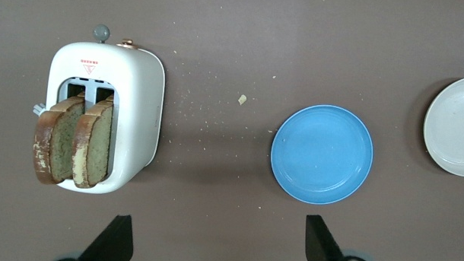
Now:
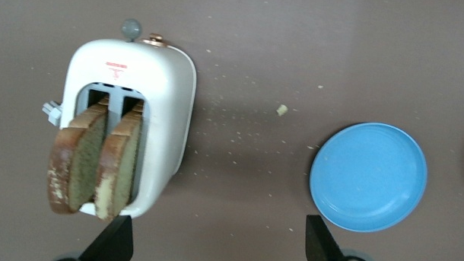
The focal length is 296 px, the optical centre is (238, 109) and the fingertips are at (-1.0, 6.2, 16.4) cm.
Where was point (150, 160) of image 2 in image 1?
[121, 140]
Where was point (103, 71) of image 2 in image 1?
[78, 68]
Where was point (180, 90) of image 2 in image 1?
[146, 82]
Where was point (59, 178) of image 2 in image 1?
[42, 150]
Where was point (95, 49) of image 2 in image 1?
[71, 49]
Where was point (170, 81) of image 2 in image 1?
[135, 72]
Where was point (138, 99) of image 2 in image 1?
[109, 89]
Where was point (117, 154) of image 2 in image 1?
[89, 129]
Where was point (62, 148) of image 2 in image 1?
[44, 126]
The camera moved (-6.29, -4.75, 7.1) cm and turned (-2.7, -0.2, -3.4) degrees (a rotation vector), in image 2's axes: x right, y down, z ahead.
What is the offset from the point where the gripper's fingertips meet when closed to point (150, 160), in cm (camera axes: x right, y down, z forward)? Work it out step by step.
In image 1: (121, 140)
Lens distortion: small
Without the rotation = (121, 140) rotated by (2.7, 0.2, 3.4) degrees = (121, 119)
Shift in y = 119 - 160 = -41 px
Pixels from centre = 119 - 109 = 10 px
Depth = (focal length * move down - pixels from centre * move ahead) / shift = (296 * (-4.75) - 10 * 7.1) / (-41) = (-1406 - 71) / (-41) = -1477 / (-41) = 36.0 cm
Right of the camera = (x - centre x) * depth / focal length = (150 - 238) * 36.0 / 296 = -10.7 cm
Down from the camera = (y - centre y) * depth / focal length = (160 - 109) * 36.0 / 296 = 6.2 cm
Offset = (right, down, depth) - fingertips = (-10.7, 6.2, 36.0) - (-1.0, 6.2, 16.4) = (-9.7, 0.0, 19.6) cm
Would closing now pinch that exact spot? no
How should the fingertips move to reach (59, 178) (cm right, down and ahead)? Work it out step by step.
In image 1: (42, 150)
Lens distortion: small
Without the rotation = (42, 150) rotated by (2.7, 0.2, 3.4) degrees = (43, 124)
Shift in y = 124 - 178 = -54 px
Pixels from centre = 124 - 109 = 15 px
Depth = (focal length * move down - pixels from centre * move ahead) / shift = (296 * (-4.75) - 15 * 7.1) / (-54) = (-1406 - 106.5) / (-54) = -1512.5 / (-54) = 28.0 cm
Right of the camera: about -17.1 cm
Down from the camera: about 6.6 cm
Offset = (right, down, depth) - fingertips = (-17.1, 6.6, 28.0) - (-1.0, 6.2, 16.4) = (-16.1, 0.4, 11.6) cm
Would closing now pinch that exact spot? no
